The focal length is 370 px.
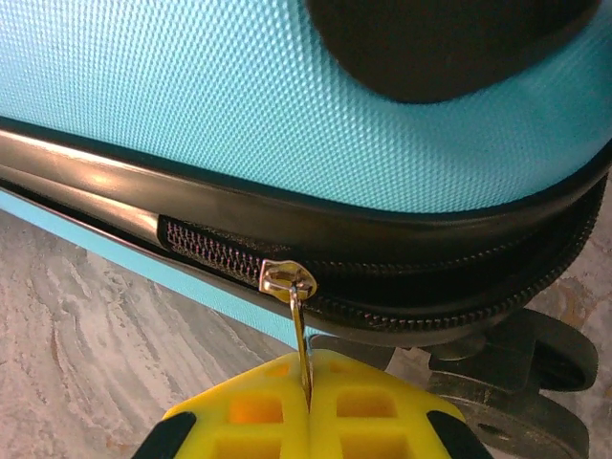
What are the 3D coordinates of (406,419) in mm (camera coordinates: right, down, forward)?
(16, 31, 61)

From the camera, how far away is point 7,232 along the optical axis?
0.738 ft

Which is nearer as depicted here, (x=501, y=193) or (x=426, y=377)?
(x=501, y=193)

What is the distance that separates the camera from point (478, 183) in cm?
6.8

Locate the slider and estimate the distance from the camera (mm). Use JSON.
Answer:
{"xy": [286, 277], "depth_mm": 81}

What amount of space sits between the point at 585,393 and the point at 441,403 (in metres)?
0.16

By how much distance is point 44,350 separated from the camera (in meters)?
0.19

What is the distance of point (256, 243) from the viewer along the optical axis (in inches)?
3.32

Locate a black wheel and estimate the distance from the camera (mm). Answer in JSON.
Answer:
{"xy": [540, 360], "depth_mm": 134}

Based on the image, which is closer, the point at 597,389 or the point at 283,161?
the point at 283,161

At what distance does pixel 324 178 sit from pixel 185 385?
154 millimetres

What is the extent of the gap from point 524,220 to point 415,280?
0.03 m

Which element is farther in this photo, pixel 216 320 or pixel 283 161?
pixel 216 320

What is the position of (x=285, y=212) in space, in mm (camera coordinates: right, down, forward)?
(-4, -3, 76)

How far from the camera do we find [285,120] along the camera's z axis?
63 millimetres

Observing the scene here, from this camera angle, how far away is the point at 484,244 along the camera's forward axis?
0.08 meters

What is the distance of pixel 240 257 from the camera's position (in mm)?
85

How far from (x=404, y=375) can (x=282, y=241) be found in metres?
0.13

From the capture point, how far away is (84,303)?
20.2cm
